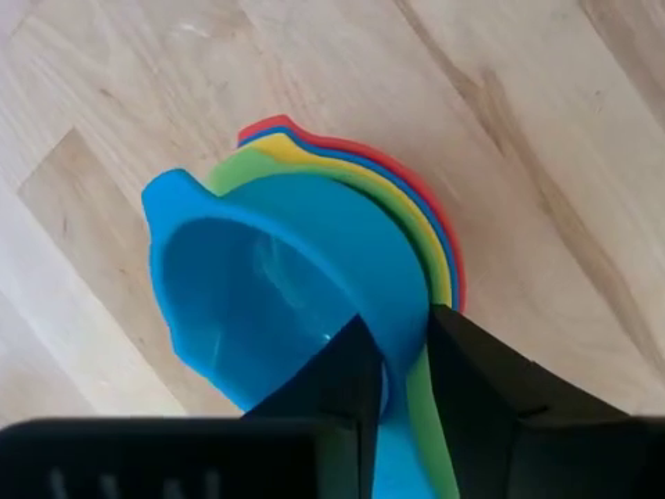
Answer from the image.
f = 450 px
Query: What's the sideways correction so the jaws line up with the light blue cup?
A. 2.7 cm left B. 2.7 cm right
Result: A
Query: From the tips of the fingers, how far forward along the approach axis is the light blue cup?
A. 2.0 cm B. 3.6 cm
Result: A
